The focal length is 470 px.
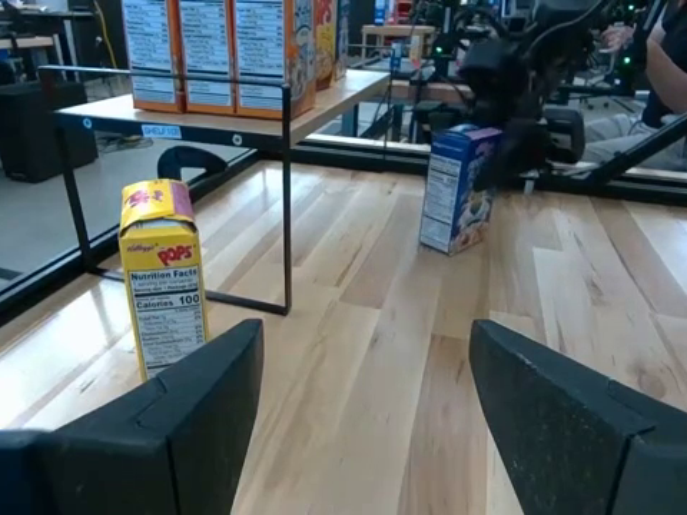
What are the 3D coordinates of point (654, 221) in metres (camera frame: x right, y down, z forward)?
(0.394, -0.046, 0.594)

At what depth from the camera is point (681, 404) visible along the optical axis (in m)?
0.312

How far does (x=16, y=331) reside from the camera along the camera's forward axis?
34.9 centimetres

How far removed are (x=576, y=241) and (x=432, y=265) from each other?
0.619 ft

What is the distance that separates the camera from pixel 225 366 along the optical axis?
0.078 metres

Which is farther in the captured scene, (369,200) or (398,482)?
(369,200)

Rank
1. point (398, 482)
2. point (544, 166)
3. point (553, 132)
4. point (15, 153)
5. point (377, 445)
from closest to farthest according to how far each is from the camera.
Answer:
point (398, 482), point (377, 445), point (553, 132), point (544, 166), point (15, 153)

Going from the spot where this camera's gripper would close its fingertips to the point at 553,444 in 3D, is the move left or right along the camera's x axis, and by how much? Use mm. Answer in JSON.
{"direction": "right", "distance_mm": 27}

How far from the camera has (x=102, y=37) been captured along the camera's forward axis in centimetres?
357.4

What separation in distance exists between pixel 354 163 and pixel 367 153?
29 millimetres

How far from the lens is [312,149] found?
769mm

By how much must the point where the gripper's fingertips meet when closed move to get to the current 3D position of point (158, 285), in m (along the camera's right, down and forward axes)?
(-0.108, -0.005, 0.139)

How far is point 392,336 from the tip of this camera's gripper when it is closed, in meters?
0.260

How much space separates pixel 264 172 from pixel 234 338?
645mm

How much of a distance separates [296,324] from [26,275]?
242mm

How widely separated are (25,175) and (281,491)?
3579 mm

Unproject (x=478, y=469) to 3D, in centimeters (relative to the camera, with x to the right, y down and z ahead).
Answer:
(7.6, 12.0, 26.1)

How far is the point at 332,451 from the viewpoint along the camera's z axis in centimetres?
26.7

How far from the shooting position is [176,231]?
9.42 inches

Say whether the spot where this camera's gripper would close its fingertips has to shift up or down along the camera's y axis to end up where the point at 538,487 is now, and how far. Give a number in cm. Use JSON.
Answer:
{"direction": "down", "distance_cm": 1.9}

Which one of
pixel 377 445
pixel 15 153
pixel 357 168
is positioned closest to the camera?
pixel 377 445

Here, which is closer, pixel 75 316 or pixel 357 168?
pixel 75 316

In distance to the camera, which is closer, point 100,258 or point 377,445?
point 377,445

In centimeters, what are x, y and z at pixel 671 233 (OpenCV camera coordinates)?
(39.5, -2.8, 56.4)

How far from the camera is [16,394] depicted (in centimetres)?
29.3

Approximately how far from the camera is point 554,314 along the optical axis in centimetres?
40.2

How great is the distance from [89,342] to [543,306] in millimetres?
374
